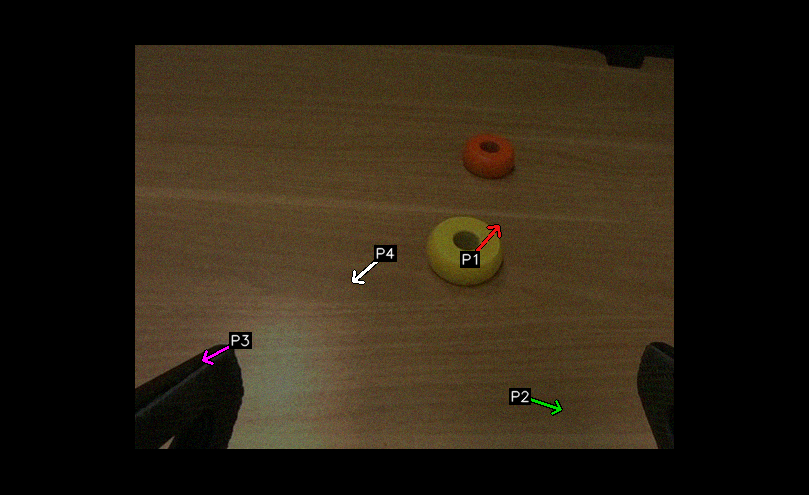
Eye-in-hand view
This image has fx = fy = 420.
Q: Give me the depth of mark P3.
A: 3.1 inches from the camera.
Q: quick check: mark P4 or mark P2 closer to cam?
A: Should be mark P2.
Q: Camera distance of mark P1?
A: Mark P1 sits about 11.9 inches away.
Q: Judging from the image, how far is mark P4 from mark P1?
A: approx 4.4 inches
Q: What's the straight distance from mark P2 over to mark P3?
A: 7.4 inches or so.
